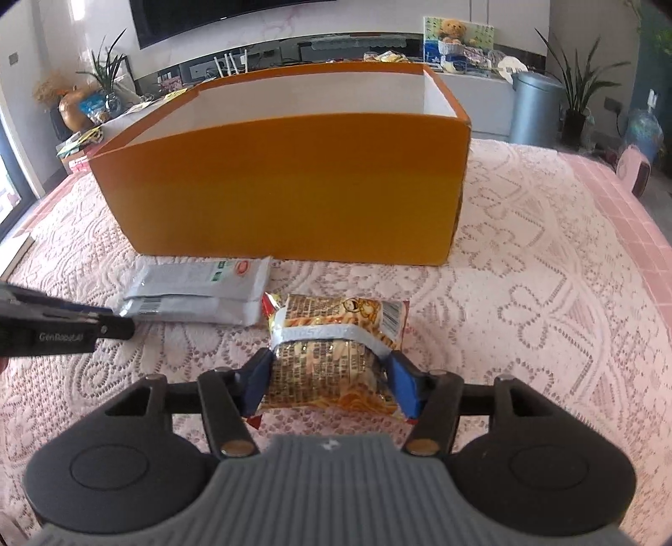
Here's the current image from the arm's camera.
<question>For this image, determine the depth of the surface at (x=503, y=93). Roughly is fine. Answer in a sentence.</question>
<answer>The surface at (x=503, y=93) has a depth from the camera of 1.16 m.</answer>
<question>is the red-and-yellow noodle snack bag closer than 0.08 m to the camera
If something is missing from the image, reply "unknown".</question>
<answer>no</answer>
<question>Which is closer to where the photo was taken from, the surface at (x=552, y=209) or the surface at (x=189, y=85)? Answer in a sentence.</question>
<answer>Of the surface at (x=189, y=85) and the surface at (x=552, y=209), the one nearer the lens is the surface at (x=552, y=209).</answer>
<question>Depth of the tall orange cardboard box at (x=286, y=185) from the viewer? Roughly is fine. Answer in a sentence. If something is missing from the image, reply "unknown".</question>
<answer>The distance from the camera to the tall orange cardboard box at (x=286, y=185) is 0.19 m.</answer>
